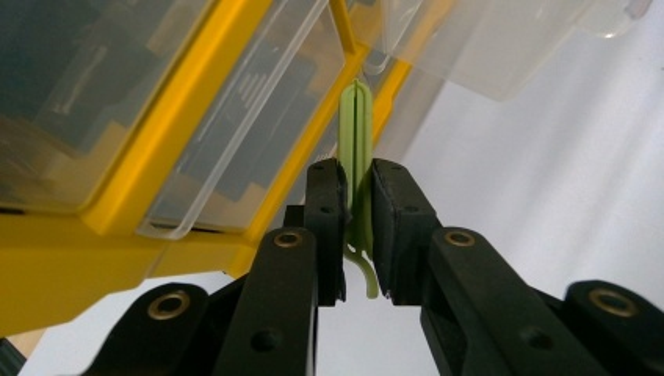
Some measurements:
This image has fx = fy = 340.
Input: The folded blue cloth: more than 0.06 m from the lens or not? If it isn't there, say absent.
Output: absent
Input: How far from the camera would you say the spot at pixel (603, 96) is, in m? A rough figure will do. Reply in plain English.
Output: Approximately 0.27 m.
